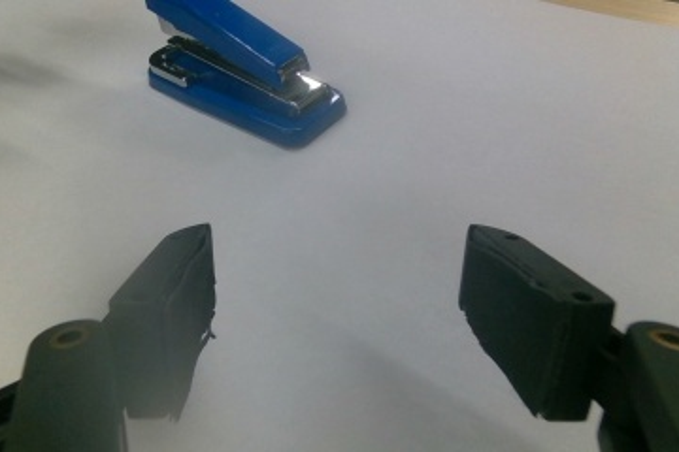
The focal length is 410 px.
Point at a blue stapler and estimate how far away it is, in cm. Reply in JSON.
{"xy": [231, 66], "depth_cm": 23.1}
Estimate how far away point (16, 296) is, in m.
0.168
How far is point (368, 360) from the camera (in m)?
0.140
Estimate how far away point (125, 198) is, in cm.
20.2
